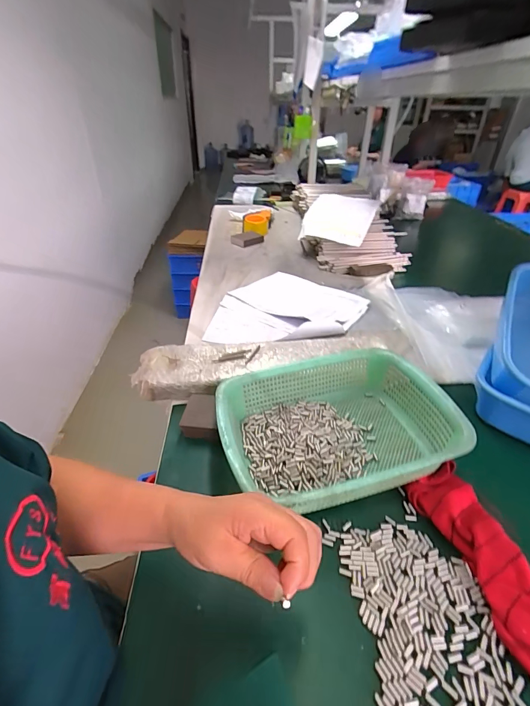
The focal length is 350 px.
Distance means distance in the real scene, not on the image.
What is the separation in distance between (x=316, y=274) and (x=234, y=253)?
0.301m

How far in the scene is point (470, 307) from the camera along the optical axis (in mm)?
783

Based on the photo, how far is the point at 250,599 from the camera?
1.151 feet

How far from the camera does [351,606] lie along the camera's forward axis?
1.135 ft

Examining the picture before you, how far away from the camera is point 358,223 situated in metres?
1.099

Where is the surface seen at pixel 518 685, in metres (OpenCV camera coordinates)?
(0.216, 0.283, 0.298)

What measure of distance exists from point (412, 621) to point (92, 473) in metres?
0.347

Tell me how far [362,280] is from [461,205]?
1201 millimetres

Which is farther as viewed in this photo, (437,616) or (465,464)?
(465,464)

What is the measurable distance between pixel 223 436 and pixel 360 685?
25.8cm

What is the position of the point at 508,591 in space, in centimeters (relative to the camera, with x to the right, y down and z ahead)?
(23.4, 22.9, 33.7)

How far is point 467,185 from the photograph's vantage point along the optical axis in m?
2.304

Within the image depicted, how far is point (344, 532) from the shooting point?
1.330ft

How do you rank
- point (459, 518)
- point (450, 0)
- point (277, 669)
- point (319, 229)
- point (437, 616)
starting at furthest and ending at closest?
1. point (319, 229)
2. point (450, 0)
3. point (459, 518)
4. point (437, 616)
5. point (277, 669)

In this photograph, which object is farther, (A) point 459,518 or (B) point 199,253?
(B) point 199,253

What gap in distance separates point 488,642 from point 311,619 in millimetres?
162

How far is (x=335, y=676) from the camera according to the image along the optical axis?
0.303 meters

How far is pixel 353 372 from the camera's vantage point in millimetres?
572

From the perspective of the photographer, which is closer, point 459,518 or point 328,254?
point 459,518

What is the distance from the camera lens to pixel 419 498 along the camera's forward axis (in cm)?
42.7

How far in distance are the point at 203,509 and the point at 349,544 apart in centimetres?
20.1

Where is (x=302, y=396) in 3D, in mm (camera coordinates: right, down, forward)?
(61, 70, 567)

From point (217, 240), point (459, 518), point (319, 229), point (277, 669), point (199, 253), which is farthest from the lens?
point (199, 253)
